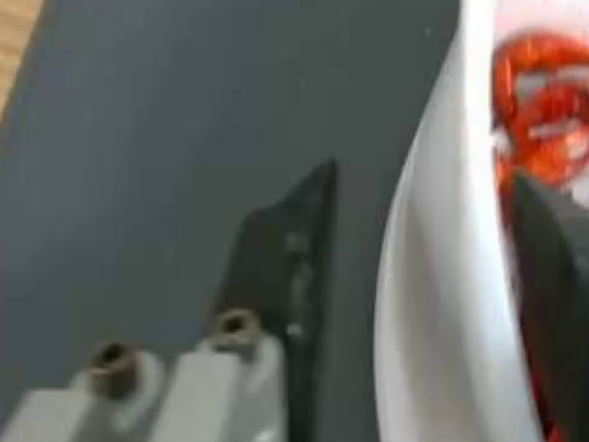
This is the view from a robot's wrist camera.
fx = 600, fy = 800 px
From the camera, how far is point x=285, y=158? I need it in centimeters. 18.1 centimetres
Give me the difference in range between point x=210, y=18 and point x=118, y=292, the first being farther. I need it in centimeters. 2.9 centimetres
Quick one: depth of point x=320, y=126? I need it in centimeters. 18.7 centimetres
Estimate how far from the lens point x=200, y=116 is. I need it in centimeters. 17.8 centimetres
